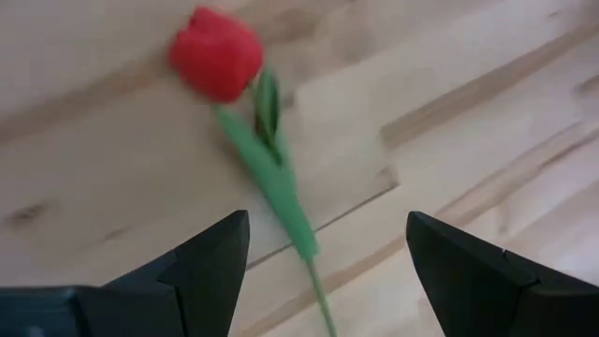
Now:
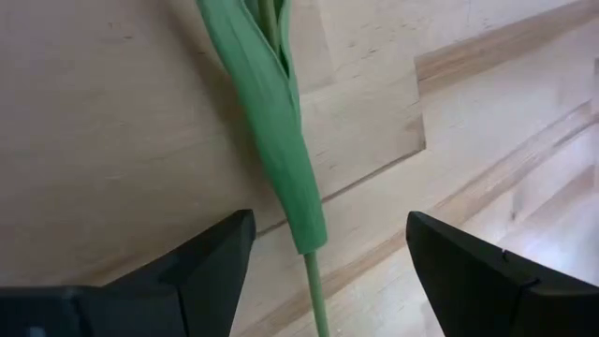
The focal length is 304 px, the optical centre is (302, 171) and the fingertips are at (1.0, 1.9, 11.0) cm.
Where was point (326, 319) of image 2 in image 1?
[329, 308]
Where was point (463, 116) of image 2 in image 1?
[432, 157]
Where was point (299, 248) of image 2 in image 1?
[301, 254]
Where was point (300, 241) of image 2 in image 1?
[302, 249]
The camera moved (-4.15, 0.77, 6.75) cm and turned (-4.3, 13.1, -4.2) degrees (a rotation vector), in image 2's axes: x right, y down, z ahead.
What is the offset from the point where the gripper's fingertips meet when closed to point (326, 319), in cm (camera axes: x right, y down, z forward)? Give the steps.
Same point in image 1: (329, 308)
Lens distortion: small
With the camera's turn undone = (329, 308) rotated by (4.3, -13.1, 4.2) degrees = (250, 282)
Shift in x = 250 - 326 = -76 px
Pixels from centre = 250 - 302 = -52 px
Depth = (focal length * move right - pixels from centre * move ahead) / shift = (304 * (-4.15) - (-52) * 6.75) / (-76) = (-1261.6 - (-351)) / (-76) = -910.6 / (-76) = 12.0 cm
Right of the camera = (x - centre x) * depth / focal length = (326 - 302) * 12.0 / 304 = 0.9 cm
Down from the camera = (y - centre y) * depth / focal length = (319 - 171) * 12.0 / 304 = 5.8 cm
From the fingertips = (right, down, depth) - fingertips = (0.9, 5.8, 12.0) - (1.0, 1.9, 11.0) = (-0.1, 3.9, 1.0) cm
Would closing now pinch that exact spot? no
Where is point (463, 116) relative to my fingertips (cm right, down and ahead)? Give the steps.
Same point in image 1: (432, 157)
Lens distortion: small
With the camera's turn undone = (432, 157) rotated by (4.3, -13.1, 4.2) degrees = (358, 142)
Shift in x = 358 - 463 = -105 px
Pixels from centre = 358 - 302 = 56 px
Depth = (focal length * move right - pixels from centre * move ahead) / shift = (304 * (-4.15) - 56 * 6.75) / (-105) = (-1261.6 - 378) / (-105) = -1639.6 / (-105) = 15.6 cm
Right of the camera = (x - centre x) * depth / focal length = (463 - 302) * 15.6 / 304 = 8.3 cm
Down from the camera = (y - centre y) * depth / focal length = (116 - 171) * 15.6 / 304 = -2.8 cm
From the fingertips = (right, down, depth) - fingertips = (8.3, -2.8, 15.6) - (1.0, 1.9, 11.0) = (7.3, -4.7, 4.6) cm
Would closing now pinch that exact spot? no
